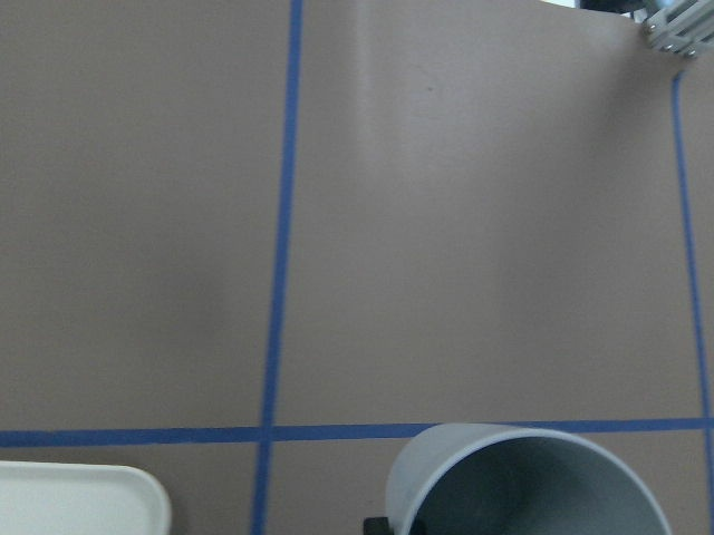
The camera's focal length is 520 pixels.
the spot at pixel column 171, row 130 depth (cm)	37.5
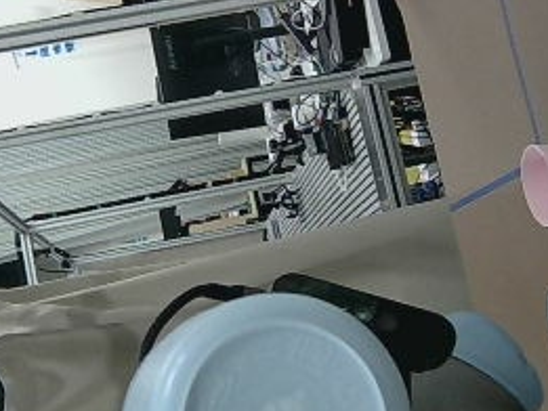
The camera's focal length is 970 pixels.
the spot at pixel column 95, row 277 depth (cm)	201.3
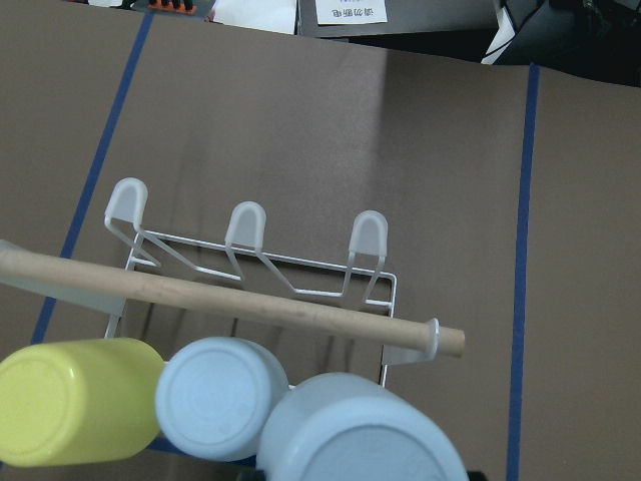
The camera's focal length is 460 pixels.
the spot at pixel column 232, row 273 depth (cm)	40.5
